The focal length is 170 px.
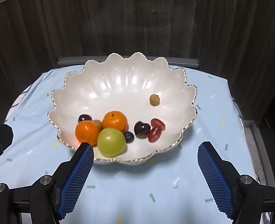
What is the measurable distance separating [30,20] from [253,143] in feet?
4.020

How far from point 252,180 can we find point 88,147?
0.098 meters

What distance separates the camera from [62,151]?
31.3cm

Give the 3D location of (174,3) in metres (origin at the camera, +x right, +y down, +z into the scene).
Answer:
(0.114, -0.340, 0.468)

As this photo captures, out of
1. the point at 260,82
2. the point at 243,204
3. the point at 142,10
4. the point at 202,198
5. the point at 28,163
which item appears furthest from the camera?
the point at 260,82

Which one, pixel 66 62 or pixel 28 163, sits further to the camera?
pixel 66 62

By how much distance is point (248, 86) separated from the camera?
2.169 feet

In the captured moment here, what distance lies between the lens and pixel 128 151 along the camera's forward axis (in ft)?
0.991

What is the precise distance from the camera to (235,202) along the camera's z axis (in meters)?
0.062

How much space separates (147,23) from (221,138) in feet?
1.420

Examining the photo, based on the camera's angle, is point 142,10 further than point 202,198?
Yes

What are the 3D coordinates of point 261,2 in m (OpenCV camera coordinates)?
(0.419, -0.361, 0.389)

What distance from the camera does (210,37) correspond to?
533 mm

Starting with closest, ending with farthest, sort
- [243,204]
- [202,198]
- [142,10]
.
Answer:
[243,204] → [202,198] → [142,10]

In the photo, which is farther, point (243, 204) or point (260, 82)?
point (260, 82)

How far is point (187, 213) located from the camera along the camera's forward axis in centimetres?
22.6

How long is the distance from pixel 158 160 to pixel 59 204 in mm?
246

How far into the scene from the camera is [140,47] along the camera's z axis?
1.977 feet

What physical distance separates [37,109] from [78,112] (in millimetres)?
126

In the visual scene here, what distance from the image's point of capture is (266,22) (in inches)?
17.19

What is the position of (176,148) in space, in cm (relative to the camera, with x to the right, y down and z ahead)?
(7.1, 6.7, 31.0)

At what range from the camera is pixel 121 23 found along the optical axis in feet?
1.774

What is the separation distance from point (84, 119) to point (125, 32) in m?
0.379
